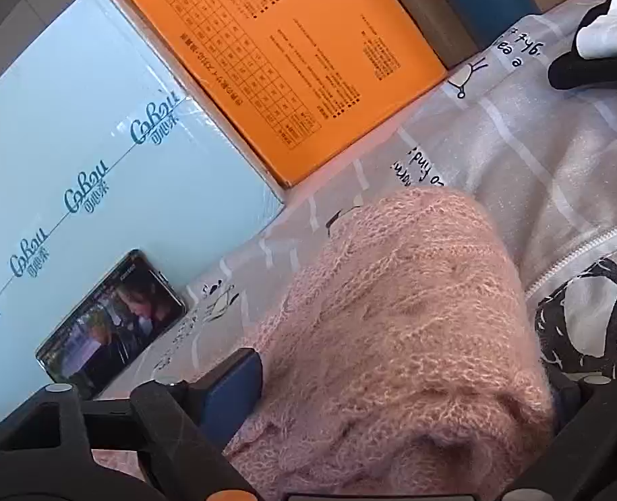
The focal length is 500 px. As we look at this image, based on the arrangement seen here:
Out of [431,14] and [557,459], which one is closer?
[557,459]

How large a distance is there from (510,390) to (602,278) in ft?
0.27

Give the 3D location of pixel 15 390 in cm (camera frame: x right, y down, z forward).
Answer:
(-31.6, 14.7, 45.8)

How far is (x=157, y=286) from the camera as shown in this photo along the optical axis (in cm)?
44.0

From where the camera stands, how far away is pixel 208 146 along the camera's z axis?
43.5cm

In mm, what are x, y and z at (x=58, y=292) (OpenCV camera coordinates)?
(-241, 40, 440)

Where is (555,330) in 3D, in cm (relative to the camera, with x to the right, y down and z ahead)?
(7.7, 2.6, 14.3)

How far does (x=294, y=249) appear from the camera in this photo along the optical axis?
1.166 ft

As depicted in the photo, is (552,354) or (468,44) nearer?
(552,354)

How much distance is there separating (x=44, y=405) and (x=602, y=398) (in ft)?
0.34

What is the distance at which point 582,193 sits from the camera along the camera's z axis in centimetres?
18.0

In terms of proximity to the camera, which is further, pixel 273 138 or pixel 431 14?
pixel 273 138

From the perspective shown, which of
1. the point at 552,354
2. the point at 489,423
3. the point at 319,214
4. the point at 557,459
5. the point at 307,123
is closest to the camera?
the point at 557,459

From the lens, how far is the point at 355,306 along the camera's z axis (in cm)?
12.6

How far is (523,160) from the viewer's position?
0.22m

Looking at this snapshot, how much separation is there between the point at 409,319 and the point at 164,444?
6.0 centimetres

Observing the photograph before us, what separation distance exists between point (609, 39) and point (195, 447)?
243 millimetres

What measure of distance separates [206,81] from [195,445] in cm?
44.3

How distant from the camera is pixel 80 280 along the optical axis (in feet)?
1.45

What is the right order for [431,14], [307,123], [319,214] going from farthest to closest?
1. [307,123]
2. [431,14]
3. [319,214]

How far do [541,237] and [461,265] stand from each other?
0.08m

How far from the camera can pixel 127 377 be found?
41.5cm

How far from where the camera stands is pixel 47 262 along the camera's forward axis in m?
0.43
